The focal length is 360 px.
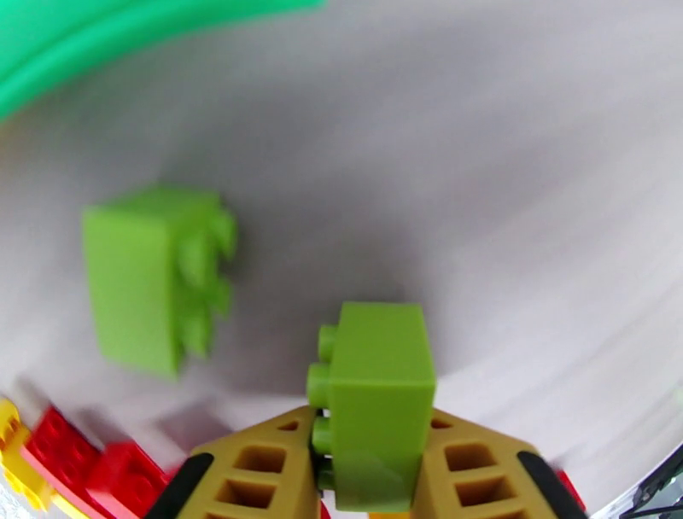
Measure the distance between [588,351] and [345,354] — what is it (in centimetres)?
9.5

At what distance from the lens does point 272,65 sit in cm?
6.9

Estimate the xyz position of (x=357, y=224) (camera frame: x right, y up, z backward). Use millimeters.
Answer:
(1, 6, -82)

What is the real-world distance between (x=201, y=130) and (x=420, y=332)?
0.065 metres

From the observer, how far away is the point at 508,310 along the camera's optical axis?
9.3 centimetres

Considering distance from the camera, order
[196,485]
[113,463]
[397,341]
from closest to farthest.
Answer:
1. [196,485]
2. [397,341]
3. [113,463]

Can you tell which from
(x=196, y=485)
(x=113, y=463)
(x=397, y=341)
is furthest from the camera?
(x=113, y=463)

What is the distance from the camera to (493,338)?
0.314 feet

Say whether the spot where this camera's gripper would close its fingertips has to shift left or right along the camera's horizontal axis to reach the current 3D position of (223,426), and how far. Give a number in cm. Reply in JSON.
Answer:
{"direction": "left", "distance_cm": 4.4}

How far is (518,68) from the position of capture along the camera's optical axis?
0.072m

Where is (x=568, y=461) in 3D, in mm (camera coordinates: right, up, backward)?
(107, -104, -128)

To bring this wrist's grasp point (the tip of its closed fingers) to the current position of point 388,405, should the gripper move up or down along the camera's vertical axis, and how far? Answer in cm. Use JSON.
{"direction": "up", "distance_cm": 2.2}

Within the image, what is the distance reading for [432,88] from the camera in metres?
0.073

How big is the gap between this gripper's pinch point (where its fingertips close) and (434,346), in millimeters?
31

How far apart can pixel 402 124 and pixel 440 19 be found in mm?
28

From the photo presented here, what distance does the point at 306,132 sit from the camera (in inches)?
2.92

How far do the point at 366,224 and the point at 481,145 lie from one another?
33mm

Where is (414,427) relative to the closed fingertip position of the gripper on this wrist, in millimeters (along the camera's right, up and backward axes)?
(9, 16, 30)

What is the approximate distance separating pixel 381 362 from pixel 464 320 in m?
0.039

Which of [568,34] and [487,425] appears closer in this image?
[568,34]

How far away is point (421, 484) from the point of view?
6.1cm

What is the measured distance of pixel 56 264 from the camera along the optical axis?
3.04 inches

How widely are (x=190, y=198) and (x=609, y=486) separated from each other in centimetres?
29.7

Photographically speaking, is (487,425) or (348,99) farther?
(487,425)

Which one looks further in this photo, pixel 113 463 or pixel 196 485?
pixel 113 463

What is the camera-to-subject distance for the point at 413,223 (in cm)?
8.3

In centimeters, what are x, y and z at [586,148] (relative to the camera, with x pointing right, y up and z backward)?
(6.5, 2.9, -8.0)
